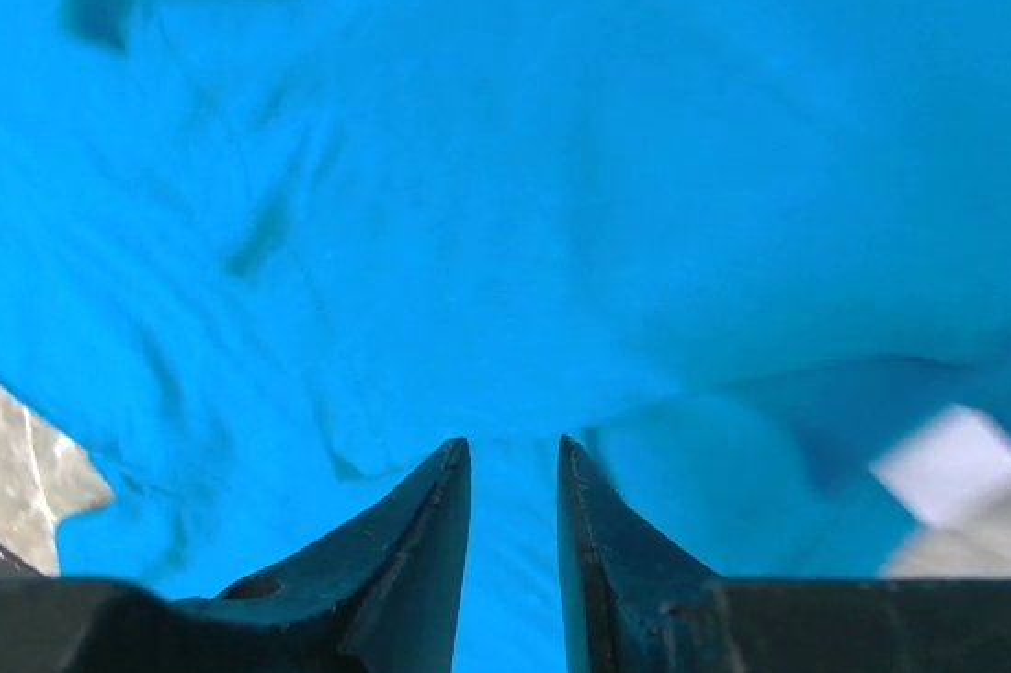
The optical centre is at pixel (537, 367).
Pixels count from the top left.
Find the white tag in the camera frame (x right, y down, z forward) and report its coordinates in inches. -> (3.8, 0.9, 6.5)
